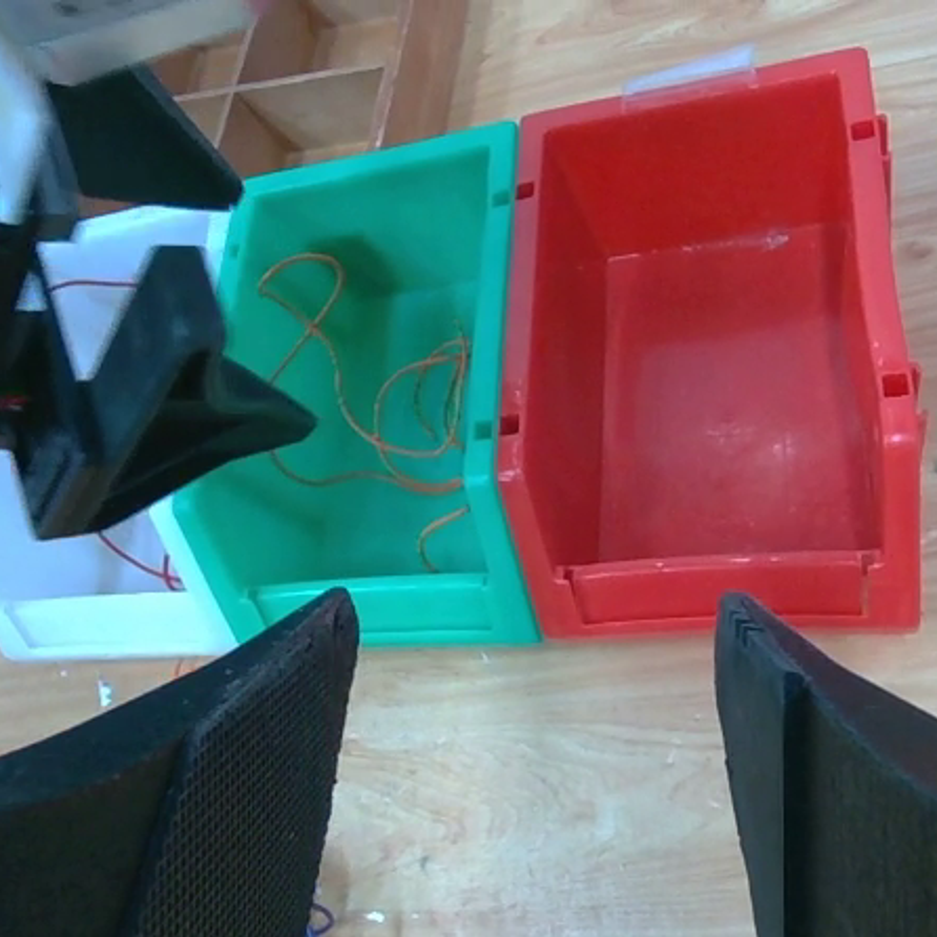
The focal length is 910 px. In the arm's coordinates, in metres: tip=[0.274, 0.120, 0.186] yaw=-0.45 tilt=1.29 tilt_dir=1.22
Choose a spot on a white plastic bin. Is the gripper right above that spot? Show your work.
White plastic bin: pixel (66, 604)
Spot straight below the gripper: (728, 753)
Error right in the image: about -0.252 m
Error up in the image: about 0.060 m
Image right, in the arm's axes = (cos(yaw), sin(yaw)) = (cos(-0.45), sin(-0.45)) = (0.900, -0.435)
Image up, in the arm's axes = (-sin(yaw), cos(yaw)) = (0.435, 0.900)
Move = error right * image right + error up * image up = -0.252 * (0.900, -0.435) + 0.060 * (0.435, 0.900) = (-0.201, 0.164) m
New position = tip + move = (0.274, 0.120) + (-0.201, 0.164) = (0.073, 0.284) m
Length of the move = sqrt((-0.201)^2 + 0.164^2) = 0.259 m
Lined up (within 0.02 m)? 0.259 >= 0.02, so no
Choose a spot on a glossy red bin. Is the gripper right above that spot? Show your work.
Glossy red bin: pixel (709, 461)
Spot straight below the gripper: (728, 753)
Error right in the image: about 0.000 m
Error up in the image: about 0.106 m
Image right, in the arm's axes = (cos(yaw), sin(yaw)) = (cos(-0.45), sin(-0.45)) = (0.900, -0.435)
Image up, in the arm's axes = (-sin(yaw), cos(yaw)) = (0.435, 0.900)
Move = error right * image right + error up * image up = 0.000 * (0.900, -0.435) + 0.106 * (0.435, 0.900) = (0.046, 0.095) m
New position = tip + move = (0.274, 0.120) + (0.046, 0.095) = (0.320, 0.215) m
Length of the move = sqrt(0.046^2 + 0.095^2) = 0.106 m
Lined up (within 0.02 m)? 0.106 >= 0.02, so no
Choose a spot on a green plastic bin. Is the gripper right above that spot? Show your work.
Green plastic bin: pixel (406, 209)
Spot straight below the gripper: (728, 753)
Error right in the image: about -0.104 m
Error up in the image: about 0.206 m
Image right, in the arm's axes = (cos(yaw), sin(yaw)) = (cos(-0.45), sin(-0.45)) = (0.900, -0.435)
Image up, in the arm's axes = (-sin(yaw), cos(yaw)) = (0.435, 0.900)
Move = error right * image right + error up * image up = -0.104 * (0.900, -0.435) + 0.206 * (0.435, 0.900) = (-0.004, 0.231) m
New position = tip + move = (0.274, 0.120) + (-0.004, 0.231) = (0.270, 0.351) m
Length of the move = sqrt((-0.004)^2 + 0.231^2) = 0.231 m
Lined up (within 0.02 m)? 0.231 >= 0.02, so no
